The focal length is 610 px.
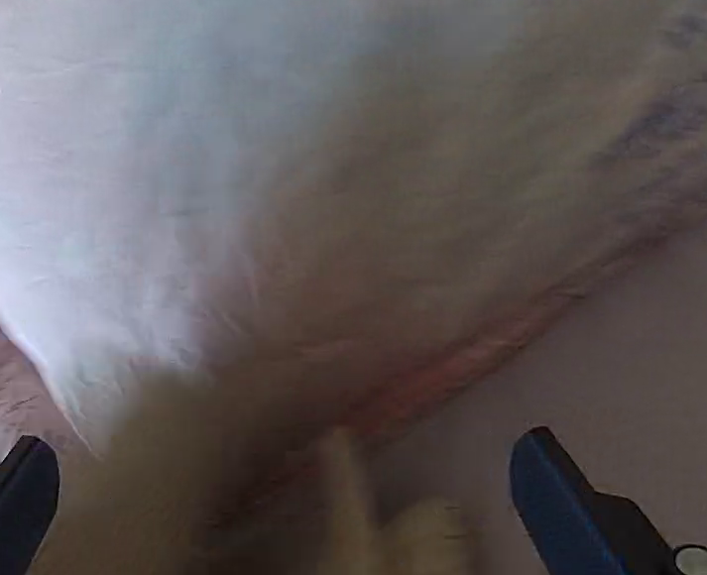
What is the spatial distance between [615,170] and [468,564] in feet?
0.484

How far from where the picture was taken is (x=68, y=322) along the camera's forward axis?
0.255 m

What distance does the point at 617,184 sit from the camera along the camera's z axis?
201 millimetres

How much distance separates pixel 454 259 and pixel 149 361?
0.135m

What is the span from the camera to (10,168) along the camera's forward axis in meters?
0.233

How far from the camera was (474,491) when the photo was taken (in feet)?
0.739

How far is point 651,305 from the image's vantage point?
21.7 centimetres

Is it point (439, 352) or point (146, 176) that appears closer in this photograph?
point (146, 176)

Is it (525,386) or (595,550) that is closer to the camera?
(595,550)

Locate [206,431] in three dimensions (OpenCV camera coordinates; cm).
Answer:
(-6.6, 6.6, 26.8)

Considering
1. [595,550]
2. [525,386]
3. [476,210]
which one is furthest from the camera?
[525,386]

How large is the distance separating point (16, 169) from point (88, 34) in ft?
0.244

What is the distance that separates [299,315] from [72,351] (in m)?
0.116

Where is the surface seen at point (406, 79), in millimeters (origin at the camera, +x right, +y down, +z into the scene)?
(17, -65, 184)

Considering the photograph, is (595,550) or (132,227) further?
(132,227)

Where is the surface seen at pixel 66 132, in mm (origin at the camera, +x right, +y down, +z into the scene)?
(-110, -60, 213)

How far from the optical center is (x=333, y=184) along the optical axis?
0.203 m

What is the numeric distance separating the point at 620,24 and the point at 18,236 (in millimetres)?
258

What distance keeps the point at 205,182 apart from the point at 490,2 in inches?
4.46

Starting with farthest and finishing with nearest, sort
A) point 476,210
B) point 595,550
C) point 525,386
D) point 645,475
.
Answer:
1. point 525,386
2. point 476,210
3. point 645,475
4. point 595,550

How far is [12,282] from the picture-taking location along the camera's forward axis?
264mm

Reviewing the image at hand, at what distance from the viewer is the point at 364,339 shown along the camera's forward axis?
9.43 inches

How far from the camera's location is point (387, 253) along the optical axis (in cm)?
21.7
